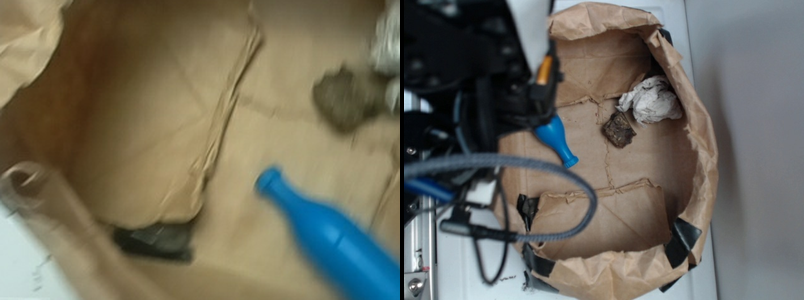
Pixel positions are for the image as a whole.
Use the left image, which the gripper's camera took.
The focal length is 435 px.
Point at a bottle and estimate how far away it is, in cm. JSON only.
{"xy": [341, 247], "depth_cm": 22.4}
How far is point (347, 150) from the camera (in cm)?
25.8
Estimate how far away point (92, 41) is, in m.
0.27
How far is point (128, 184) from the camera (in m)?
0.26
